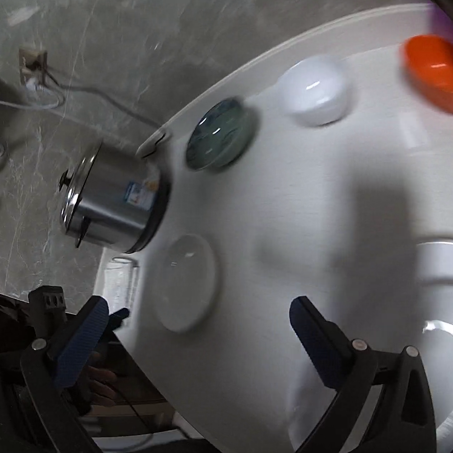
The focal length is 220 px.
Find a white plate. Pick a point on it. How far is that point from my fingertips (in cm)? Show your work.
Where the fingertips would meet: pixel (201, 295), depth ≈ 12.9 cm
White plate: pixel (184, 287), depth ≈ 32.0 cm
Forward = object depth - fingertip depth = 32.0 - 12.9 = 19.1 cm
Right of the fingertips ≈ -2.2 cm
Down from the fingertips ≈ 4.3 cm
Straight-line distance = √(forward² + right² + down²) = √(19.1² + (-2.2)² + 4.3²) = 19.7 cm
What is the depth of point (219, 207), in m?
0.333
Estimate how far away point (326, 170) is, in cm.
20.2
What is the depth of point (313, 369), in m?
0.143
